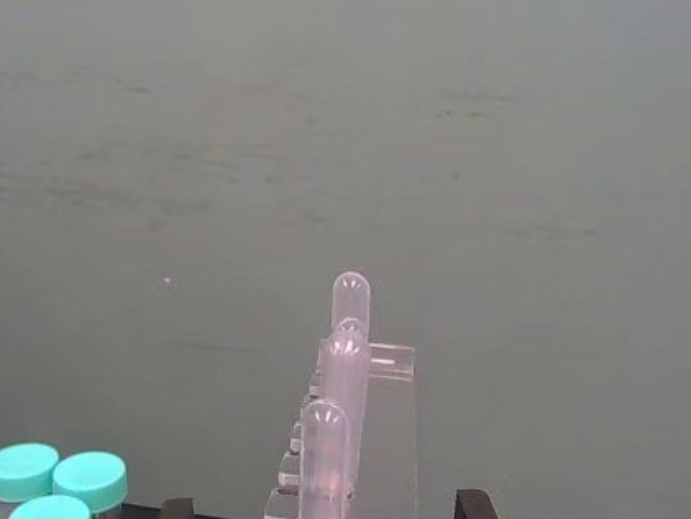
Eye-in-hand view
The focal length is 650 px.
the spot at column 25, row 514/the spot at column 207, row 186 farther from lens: spot at column 207, row 186
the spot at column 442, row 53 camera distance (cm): 70.0
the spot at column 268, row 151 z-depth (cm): 75.0
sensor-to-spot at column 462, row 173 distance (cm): 73.2
